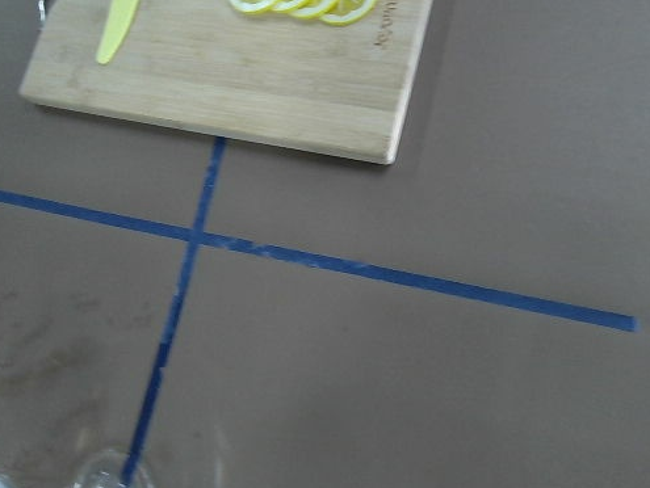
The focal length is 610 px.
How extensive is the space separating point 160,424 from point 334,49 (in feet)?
1.013

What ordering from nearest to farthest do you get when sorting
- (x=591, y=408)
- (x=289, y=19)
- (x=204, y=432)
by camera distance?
1. (x=591, y=408)
2. (x=204, y=432)
3. (x=289, y=19)

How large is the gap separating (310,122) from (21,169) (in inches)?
10.34

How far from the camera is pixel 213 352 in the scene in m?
0.454

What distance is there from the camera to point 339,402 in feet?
1.387

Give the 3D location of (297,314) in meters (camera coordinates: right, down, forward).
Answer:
(-0.020, 0.051, 0.445)

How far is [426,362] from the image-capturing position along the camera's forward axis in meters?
0.414

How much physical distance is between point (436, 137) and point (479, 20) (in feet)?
0.329

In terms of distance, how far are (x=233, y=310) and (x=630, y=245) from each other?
0.284m

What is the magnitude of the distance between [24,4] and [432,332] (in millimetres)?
482

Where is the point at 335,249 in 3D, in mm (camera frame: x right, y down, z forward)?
(8, 4, 448)

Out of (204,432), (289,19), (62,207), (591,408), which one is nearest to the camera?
(591,408)

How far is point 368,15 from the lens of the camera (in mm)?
464

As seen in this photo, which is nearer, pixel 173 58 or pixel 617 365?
pixel 617 365

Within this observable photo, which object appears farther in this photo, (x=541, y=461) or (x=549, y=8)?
(x=549, y=8)

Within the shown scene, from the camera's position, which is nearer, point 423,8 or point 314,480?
point 314,480

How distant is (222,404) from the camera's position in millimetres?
443

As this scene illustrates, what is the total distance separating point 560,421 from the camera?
1.260 ft

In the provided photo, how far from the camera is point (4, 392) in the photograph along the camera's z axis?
0.490 metres

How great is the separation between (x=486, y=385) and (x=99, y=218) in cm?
33.0

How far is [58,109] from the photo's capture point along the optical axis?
1.776 ft

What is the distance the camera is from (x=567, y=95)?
0.430 m

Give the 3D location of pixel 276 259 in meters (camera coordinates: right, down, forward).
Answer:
(-0.036, 0.011, 0.458)
